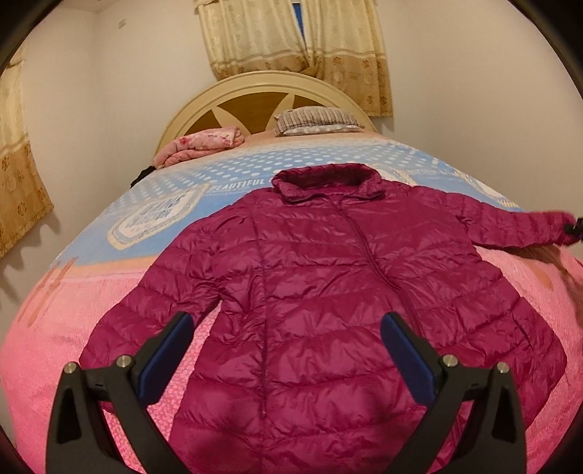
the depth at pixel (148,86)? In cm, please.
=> Looks like 128.6 centimetres.
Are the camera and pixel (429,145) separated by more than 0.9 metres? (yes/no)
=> yes
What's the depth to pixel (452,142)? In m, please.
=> Roughly 1.323 metres from the viewpoint.
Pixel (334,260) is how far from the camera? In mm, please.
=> About 273 millimetres.
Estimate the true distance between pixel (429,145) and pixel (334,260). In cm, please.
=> 221.6 centimetres
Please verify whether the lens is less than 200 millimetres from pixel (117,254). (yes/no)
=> no
